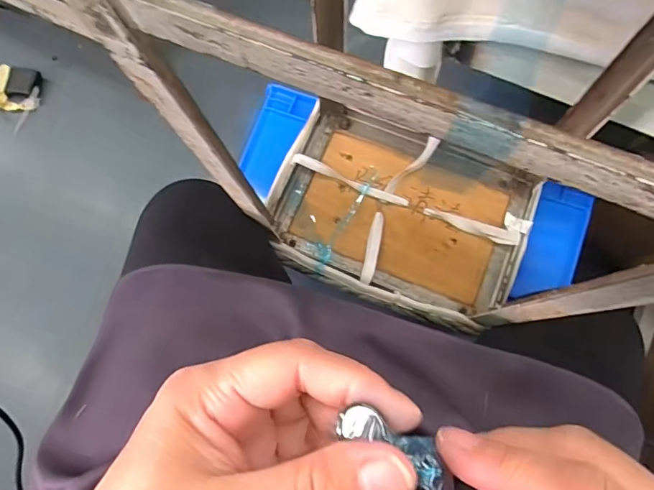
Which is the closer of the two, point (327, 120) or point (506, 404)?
point (506, 404)

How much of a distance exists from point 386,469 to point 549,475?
0.148ft

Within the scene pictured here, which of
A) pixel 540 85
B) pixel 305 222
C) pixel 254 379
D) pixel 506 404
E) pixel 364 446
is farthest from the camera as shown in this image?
pixel 305 222

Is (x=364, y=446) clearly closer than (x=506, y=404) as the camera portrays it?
Yes

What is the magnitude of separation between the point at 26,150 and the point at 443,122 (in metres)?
1.319

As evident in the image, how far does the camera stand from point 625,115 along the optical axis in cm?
52.9

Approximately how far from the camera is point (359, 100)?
0.638 ft

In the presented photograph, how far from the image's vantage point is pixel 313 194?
0.686 m

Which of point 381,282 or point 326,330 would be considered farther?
point 381,282

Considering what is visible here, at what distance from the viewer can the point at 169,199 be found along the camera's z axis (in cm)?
53.9

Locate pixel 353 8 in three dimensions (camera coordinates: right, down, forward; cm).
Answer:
(2.9, -25.6, 51.3)

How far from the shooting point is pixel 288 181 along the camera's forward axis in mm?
682

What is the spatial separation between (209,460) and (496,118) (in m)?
0.169

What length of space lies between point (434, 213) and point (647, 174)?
1.594 ft

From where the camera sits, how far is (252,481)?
0.138 m

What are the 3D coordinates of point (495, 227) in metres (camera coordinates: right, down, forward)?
(0.230, -0.024, 0.649)

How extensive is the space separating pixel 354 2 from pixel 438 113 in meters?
0.391

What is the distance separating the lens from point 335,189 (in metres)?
0.686

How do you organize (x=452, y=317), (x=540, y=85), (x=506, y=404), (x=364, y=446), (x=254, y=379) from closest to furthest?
(x=364, y=446)
(x=254, y=379)
(x=506, y=404)
(x=540, y=85)
(x=452, y=317)

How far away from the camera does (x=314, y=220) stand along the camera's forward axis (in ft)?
2.226

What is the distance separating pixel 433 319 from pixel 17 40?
123.3 cm

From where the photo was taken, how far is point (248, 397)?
15.8 centimetres

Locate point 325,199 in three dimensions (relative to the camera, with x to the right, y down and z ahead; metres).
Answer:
(-0.003, -0.066, 0.685)
